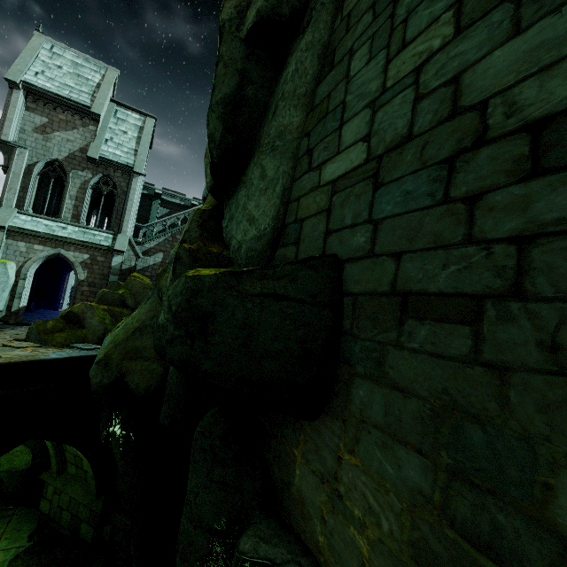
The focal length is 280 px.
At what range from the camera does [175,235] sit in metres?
24.9

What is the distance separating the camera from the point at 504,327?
2.04 meters

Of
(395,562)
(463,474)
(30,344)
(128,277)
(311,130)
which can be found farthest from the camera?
(128,277)

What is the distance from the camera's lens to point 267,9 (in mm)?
6227

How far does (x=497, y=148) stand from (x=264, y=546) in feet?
15.7

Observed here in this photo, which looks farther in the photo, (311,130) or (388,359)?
(311,130)

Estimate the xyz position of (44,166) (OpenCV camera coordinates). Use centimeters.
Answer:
(-1853, -904, 2200)

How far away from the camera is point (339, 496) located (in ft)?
10.1

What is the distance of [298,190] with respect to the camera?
5297mm

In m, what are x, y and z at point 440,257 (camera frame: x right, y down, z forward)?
(1.42, -0.24, 2.57)

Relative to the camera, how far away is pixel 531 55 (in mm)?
2211

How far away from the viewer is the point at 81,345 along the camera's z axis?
14.5 metres

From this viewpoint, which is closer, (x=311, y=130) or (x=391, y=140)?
(x=391, y=140)

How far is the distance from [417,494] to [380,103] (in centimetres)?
431

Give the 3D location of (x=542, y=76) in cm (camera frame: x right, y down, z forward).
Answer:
(193, -154, 212)

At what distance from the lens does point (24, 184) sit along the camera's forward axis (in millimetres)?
19609

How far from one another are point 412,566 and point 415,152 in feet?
12.4

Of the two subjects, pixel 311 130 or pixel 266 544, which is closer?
pixel 266 544

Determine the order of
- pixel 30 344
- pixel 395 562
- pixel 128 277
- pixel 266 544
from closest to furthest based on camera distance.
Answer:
pixel 395 562
pixel 266 544
pixel 30 344
pixel 128 277

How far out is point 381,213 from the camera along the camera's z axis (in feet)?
10.9

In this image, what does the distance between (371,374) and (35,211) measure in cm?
2863

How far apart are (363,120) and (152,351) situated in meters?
8.85

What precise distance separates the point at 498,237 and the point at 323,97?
4.25 m
